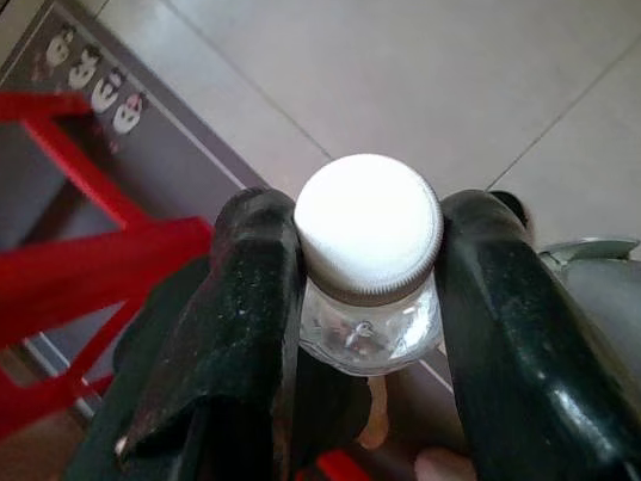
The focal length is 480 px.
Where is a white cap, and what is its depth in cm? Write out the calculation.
Position in the image: (367, 213)
Edge pixels: (351, 156), (390, 300)
Size in the image = sqrt((390 - 351)**2 + (300 - 156)**2) = 149 px
Real size ~ 2.9 cm
Distance from the camera = focal length * real size / size in the image = 480 * 2.9 / 149 = 9.3 cm
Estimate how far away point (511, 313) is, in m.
0.06
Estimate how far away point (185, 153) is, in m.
0.72
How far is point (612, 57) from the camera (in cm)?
58.2
